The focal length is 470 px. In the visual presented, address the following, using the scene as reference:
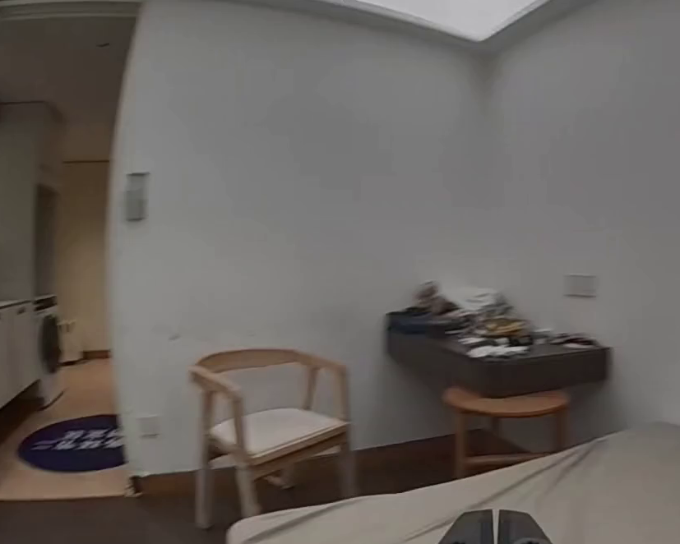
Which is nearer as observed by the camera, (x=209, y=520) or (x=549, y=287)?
(x=209, y=520)

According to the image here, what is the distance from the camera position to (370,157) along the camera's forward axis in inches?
94.01

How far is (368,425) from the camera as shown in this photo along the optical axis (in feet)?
7.728

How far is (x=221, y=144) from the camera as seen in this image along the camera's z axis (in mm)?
2177

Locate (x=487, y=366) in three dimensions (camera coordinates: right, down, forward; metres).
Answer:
(0.490, 0.323, 1.499)

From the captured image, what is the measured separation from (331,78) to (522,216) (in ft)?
4.003

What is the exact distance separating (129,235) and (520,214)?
189.1 cm

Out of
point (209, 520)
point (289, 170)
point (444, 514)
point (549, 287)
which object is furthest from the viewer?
point (289, 170)

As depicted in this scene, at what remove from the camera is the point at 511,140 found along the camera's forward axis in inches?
91.71

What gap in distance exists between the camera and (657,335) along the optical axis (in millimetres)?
1409

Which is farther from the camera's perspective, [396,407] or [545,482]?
[396,407]

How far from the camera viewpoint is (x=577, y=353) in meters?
1.597

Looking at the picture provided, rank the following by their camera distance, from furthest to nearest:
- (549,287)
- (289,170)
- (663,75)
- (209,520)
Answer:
(289,170) > (549,287) > (209,520) > (663,75)

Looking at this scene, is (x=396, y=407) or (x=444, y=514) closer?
(x=444, y=514)

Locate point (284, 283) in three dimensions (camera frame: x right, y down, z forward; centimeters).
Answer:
(-26.5, 5.3, 225.2)

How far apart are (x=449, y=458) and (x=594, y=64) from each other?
2137 millimetres

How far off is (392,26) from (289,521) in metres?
2.400

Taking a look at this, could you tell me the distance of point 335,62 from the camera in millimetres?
2333

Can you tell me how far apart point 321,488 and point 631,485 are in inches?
58.60

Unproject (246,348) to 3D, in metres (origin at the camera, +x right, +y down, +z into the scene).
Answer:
(-0.452, 0.343, 2.196)

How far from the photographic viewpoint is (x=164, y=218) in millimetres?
2099

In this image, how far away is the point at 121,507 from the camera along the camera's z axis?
1901mm

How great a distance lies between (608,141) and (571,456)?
129.9 cm
